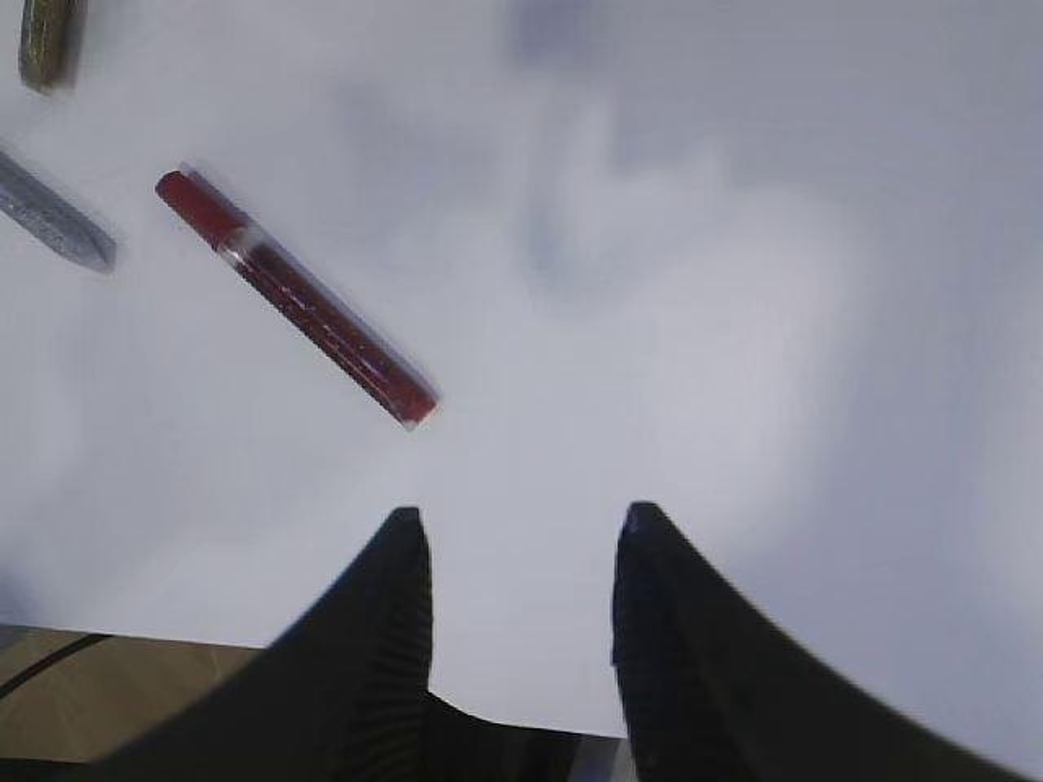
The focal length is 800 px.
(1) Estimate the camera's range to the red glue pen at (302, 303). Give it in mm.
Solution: 292 mm
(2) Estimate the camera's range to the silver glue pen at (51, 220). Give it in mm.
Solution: 320 mm
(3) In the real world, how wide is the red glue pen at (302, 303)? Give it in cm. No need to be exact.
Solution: 2 cm
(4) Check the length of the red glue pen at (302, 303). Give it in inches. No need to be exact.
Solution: 5 in
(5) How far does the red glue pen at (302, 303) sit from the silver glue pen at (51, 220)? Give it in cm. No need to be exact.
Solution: 12 cm
